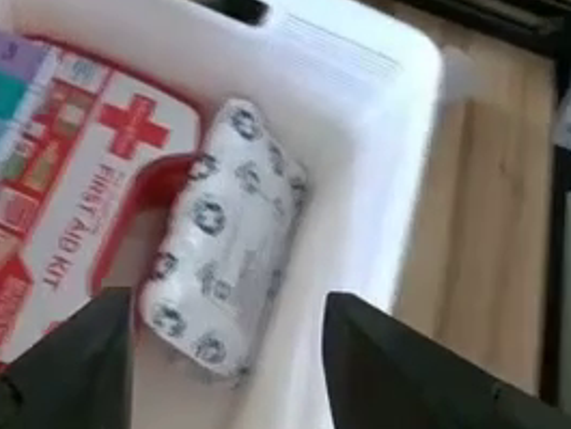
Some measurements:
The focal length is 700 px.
[request] How much distance separates the camera from pixel (42, 130)? Tell me briefly.
[reply] The camera sees pixel (42, 130) at a depth of 0.474 metres.
[request] Has pixel (360, 378) got more than 0.17 metres of space between it and the camera? (yes/no)
[reply] no
[request] What's the distance from my viewpoint to pixel (399, 208)? Tell me briefly.
[reply] Measured from the camera, pixel (399, 208) is 0.395 metres away.
[request] Which is farther away in this picture, pixel (563, 70) or pixel (253, 78)? Tell me briefly.
[reply] For pixel (563, 70) versus pixel (253, 78), the deeper object is pixel (563, 70).
[request] Please tell me the depth of pixel (169, 145) as seen from the camera. Tell me briefly.
[reply] Looking through the camera, pixel (169, 145) is about 0.504 metres away.
